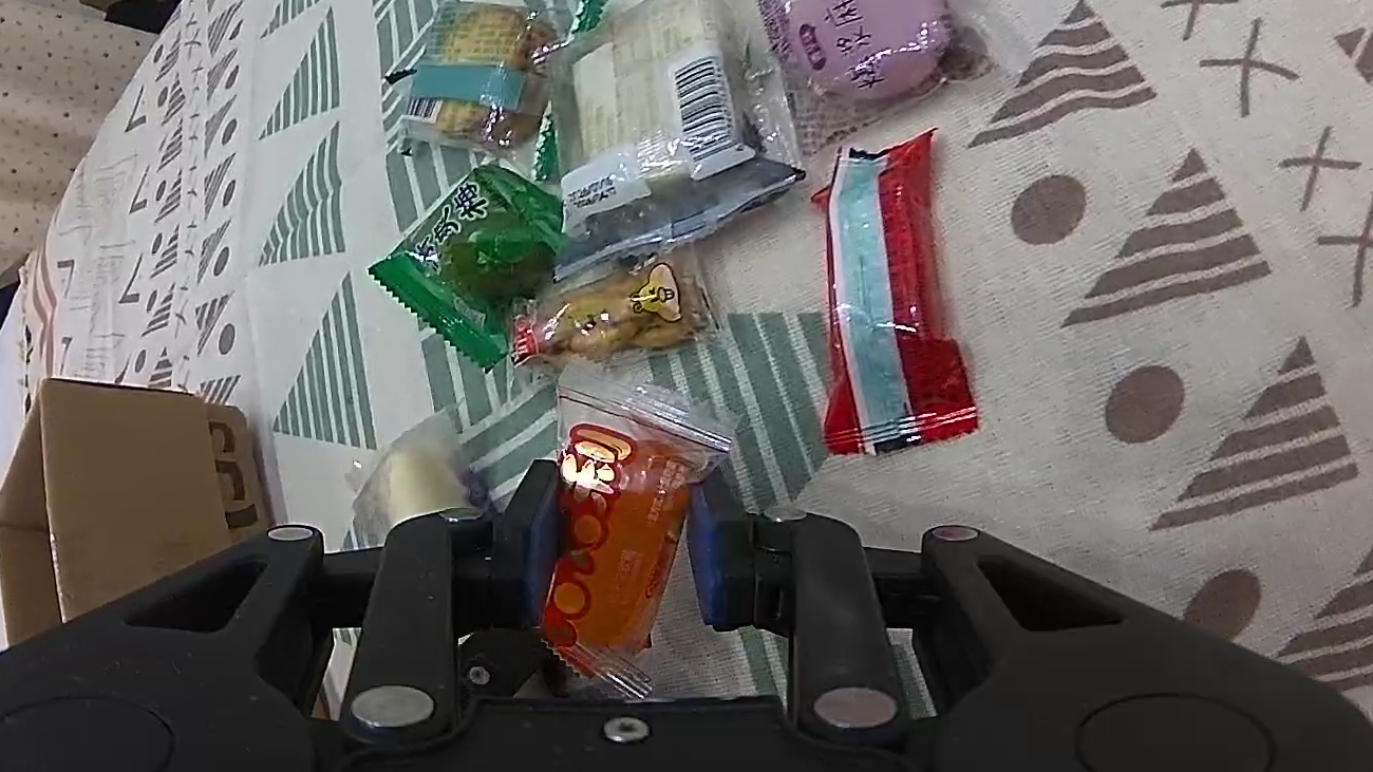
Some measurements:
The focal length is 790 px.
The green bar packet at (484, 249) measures 0.050 meters across.
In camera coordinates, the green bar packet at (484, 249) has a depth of 0.210 meters.
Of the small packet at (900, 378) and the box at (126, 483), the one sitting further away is the box.
